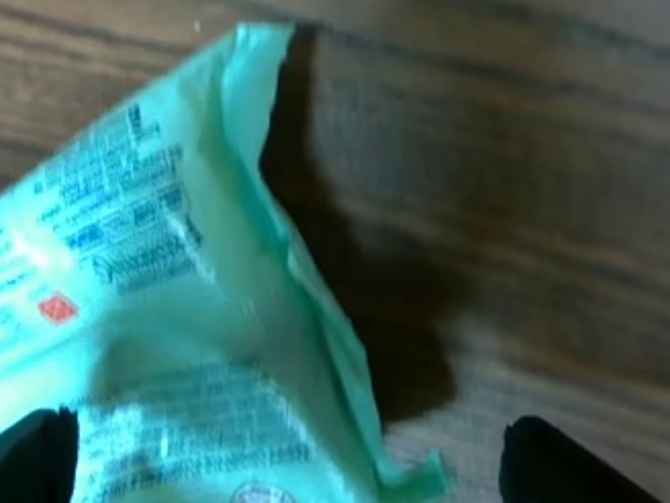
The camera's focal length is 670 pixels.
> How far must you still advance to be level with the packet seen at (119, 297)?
0.015 m ahead.
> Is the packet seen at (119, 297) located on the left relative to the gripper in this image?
Yes
